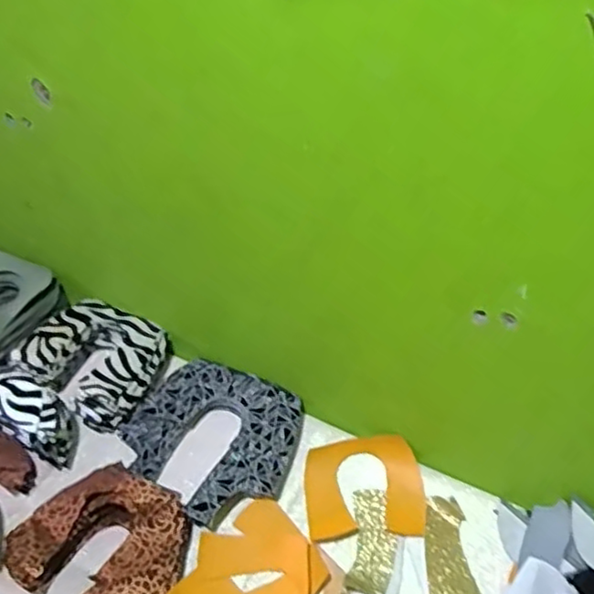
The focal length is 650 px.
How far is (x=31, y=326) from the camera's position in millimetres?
854

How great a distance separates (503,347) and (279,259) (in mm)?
238

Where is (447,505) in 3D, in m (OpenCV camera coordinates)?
(0.167, 0.232, 0.685)

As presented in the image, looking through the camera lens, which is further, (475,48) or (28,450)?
(28,450)

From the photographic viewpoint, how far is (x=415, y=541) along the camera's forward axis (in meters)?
0.665

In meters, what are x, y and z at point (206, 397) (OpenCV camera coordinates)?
(-0.107, 0.122, 0.785)

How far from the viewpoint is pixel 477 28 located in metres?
0.396

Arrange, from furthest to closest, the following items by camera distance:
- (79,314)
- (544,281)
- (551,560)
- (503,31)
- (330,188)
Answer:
(79,314) → (551,560) → (330,188) → (544,281) → (503,31)

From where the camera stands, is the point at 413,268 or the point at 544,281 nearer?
the point at 544,281

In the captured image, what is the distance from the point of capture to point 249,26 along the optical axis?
0.496 metres

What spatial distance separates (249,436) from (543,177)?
17.95 inches

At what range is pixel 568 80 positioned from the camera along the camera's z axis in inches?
15.04

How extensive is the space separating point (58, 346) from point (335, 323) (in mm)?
366

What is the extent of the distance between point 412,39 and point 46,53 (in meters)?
0.351

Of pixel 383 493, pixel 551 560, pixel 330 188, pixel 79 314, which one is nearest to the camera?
pixel 330 188

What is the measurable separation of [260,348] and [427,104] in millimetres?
421

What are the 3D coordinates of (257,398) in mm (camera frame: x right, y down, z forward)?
(-46, 123, 772)

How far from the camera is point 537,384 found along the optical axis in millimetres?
560

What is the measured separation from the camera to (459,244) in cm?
49.4

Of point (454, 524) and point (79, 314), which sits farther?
point (79, 314)

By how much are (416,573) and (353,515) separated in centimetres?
9.0

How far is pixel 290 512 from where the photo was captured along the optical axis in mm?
699

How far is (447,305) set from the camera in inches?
21.60
